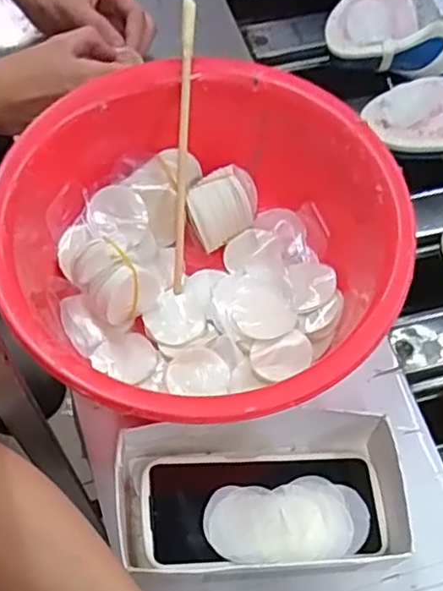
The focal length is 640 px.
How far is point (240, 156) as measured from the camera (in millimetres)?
567

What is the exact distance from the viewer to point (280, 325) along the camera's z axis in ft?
1.65

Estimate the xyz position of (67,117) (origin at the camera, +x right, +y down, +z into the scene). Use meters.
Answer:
(-0.114, -0.121, 0.516)

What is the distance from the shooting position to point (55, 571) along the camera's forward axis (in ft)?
0.99

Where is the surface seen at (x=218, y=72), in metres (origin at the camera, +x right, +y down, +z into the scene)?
(-0.003, -0.155, 0.537)

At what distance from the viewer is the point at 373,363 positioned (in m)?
0.52

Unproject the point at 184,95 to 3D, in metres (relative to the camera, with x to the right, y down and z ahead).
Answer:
(-0.029, -0.139, 0.537)

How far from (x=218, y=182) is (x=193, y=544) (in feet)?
0.92

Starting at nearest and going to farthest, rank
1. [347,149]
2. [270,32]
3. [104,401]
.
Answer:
[104,401]
[347,149]
[270,32]

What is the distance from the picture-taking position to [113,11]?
67.0 cm

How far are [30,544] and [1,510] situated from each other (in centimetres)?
2.4

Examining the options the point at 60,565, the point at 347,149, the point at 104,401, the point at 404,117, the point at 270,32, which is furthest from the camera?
the point at 270,32

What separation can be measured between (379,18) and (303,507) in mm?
503

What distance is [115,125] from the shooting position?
0.54 m

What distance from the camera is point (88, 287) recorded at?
495mm

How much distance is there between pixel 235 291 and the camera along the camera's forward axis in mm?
535

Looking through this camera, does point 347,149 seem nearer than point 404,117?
Yes

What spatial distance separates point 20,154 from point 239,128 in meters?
0.17

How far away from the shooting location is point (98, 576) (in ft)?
0.99

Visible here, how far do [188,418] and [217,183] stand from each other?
220mm

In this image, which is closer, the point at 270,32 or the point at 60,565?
the point at 60,565

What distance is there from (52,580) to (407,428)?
0.30m
